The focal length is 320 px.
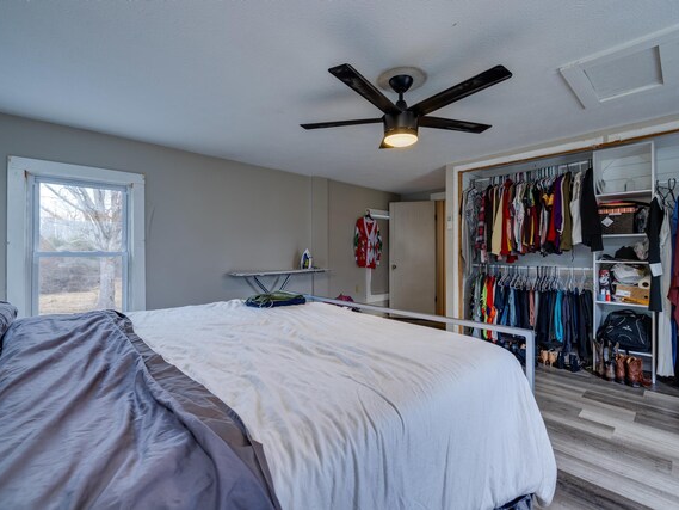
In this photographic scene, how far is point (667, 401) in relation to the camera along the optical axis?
7.40 feet

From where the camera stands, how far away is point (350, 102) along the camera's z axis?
7.31 feet

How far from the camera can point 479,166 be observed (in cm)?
350

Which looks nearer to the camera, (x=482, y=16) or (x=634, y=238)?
(x=482, y=16)

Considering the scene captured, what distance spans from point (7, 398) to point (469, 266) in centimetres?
368

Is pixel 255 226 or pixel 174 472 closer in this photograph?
pixel 174 472

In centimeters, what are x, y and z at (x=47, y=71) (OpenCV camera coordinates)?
(-169, -107, 194)

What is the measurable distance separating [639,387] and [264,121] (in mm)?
3806

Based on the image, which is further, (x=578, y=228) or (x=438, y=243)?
(x=438, y=243)

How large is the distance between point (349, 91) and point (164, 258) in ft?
7.94

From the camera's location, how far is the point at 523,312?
3.25 m

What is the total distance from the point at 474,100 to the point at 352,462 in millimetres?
2306

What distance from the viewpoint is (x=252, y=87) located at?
82.1 inches

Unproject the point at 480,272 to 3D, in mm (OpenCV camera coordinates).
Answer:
(1727, 220, 3771)

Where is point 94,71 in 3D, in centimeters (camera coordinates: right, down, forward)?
(-142, -107, 193)

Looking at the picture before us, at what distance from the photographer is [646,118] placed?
2415 mm

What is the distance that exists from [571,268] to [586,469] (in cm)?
221

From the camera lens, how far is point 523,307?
325cm

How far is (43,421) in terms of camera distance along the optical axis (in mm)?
789

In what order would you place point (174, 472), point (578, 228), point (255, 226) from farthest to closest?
1. point (255, 226)
2. point (578, 228)
3. point (174, 472)

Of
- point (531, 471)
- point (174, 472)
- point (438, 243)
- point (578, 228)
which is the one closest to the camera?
point (174, 472)

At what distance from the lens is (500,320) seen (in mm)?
3360

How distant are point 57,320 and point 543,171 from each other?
4.27m
